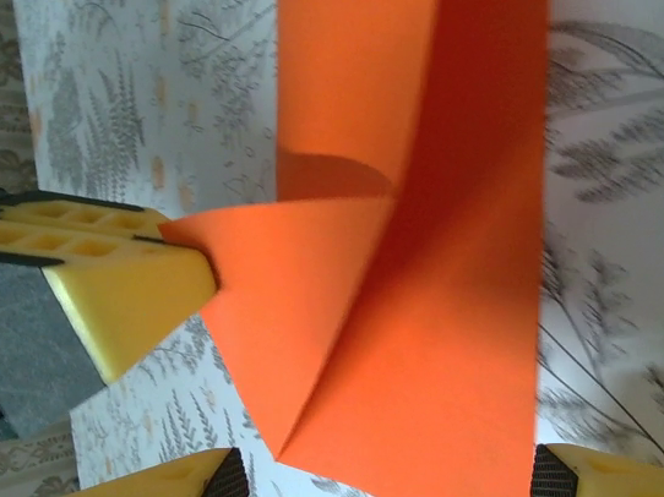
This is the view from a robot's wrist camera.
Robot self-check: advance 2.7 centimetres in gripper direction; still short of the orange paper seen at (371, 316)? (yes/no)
yes
